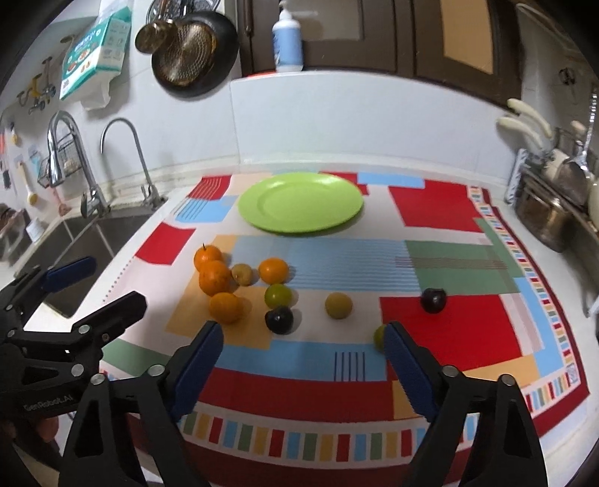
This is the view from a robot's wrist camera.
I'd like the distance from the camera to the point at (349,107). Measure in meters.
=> approximately 0.399 meters
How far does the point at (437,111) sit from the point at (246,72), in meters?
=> approximately 0.445 meters
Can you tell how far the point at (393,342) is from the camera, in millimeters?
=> approximately 96 millimeters
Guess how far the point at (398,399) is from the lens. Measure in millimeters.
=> approximately 163 millimeters
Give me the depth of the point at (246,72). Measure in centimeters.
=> approximately 40.6 centimeters
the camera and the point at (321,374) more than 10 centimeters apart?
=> yes
